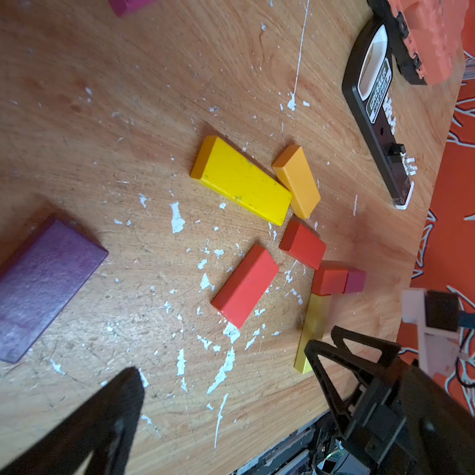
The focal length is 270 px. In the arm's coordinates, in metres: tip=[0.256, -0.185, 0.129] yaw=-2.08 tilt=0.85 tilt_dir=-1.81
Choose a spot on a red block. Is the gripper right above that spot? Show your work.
Red block: at (235, 301)
Where the gripper would land: (140, 282)
Gap right in the image ≈ 0.064 m
Gap up in the image ≈ -0.033 m
Image right, in the arm's axes = (cos(yaw), sin(yaw)) = (cos(-2.08), sin(-2.08)) = (-0.487, -0.873)
Image up, in the arm's axes = (-sin(yaw), cos(yaw)) = (0.873, -0.487)
Move = gap right × image right + gap up × image up = 0.064 × (-0.487, -0.873) + (-0.033) × (0.873, -0.487) = (-0.060, -0.040) m
Target = tip + move = (0.256, -0.185) + (-0.060, -0.040) = (0.196, -0.225) m
Distance to move = √((-0.060)² + (-0.040)²) = 0.072 m
Lined up (within 0.02 m)? 0.072 ≥ 0.02, so no
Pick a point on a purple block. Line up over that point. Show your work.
Purple block: at (8, 314)
Where the gripper would land: (140, 282)
Gap right in the image ≈ -0.059 m
Gap up in the image ≈ 0.011 m, ignoring height (the point only appears below the landing spot because of the viewpoint)
Image right, in the arm's axes = (cos(yaw), sin(yaw)) = (cos(-2.08), sin(-2.08)) = (-0.487, -0.873)
Image up, in the arm's axes = (-sin(yaw), cos(yaw)) = (0.873, -0.487)
Move = gap right × image right + gap up × image up = -0.059 × (-0.487, -0.873) + 0.011 × (0.873, -0.487) = (0.038, 0.046) m
Target = tip + move = (0.256, -0.185) + (0.038, 0.046) = (0.294, -0.139) m
Distance to move = √(0.038² + 0.046²) = 0.060 m
Lined up already (within 0.02 m)? 0.060 ≥ 0.02, so no
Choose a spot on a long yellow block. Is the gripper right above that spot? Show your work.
Long yellow block: at (222, 169)
Where the gripper would land: (140, 282)
Gap right in the image ≈ 0.056 m
Gap up in the image ≈ 0.063 m
Image right, in the arm's axes = (cos(yaw), sin(yaw)) = (cos(-2.08), sin(-2.08)) = (-0.487, -0.873)
Image up, in the arm's axes = (-sin(yaw), cos(yaw)) = (0.873, -0.487)
Move = gap right × image right + gap up × image up = 0.056 × (-0.487, -0.873) + 0.063 × (0.873, -0.487) = (0.028, -0.080) m
Target = tip + move = (0.256, -0.185) + (0.028, -0.080) = (0.284, -0.265) m
Distance to move = √(0.028² + (-0.080)²) = 0.085 m
Lined up (within 0.02 m)? 0.085 ≥ 0.02, so no
